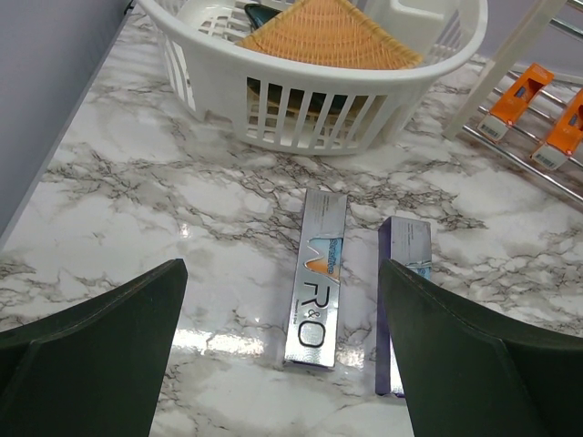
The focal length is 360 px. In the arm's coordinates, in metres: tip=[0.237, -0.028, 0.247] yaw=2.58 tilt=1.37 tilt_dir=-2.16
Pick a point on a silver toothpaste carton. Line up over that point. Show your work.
Silver toothpaste carton: pixel (311, 343)
Where the gripper would land: (252, 351)
Error right in the image ≈ 0.051 m
Error up in the image ≈ 0.003 m
Image right, in the arm's axes = (cos(yaw), sin(yaw)) = (cos(2.58), sin(2.58)) = (-0.846, 0.533)
Image up, in the arm's axes = (-sin(yaw), cos(yaw)) = (-0.533, -0.846)
Move = error right * image right + error up * image up = 0.051 * (-0.846, 0.533) + 0.003 * (-0.533, -0.846) = (-0.045, 0.025) m
Target = tip + move = (0.237, -0.028) + (-0.045, 0.025) = (0.192, -0.003) m
Distance to move = sqrt((-0.045)^2 + 0.025^2) = 0.051 m
Lined up before the move (within 0.02 m)? 0.051 >= 0.02, so no
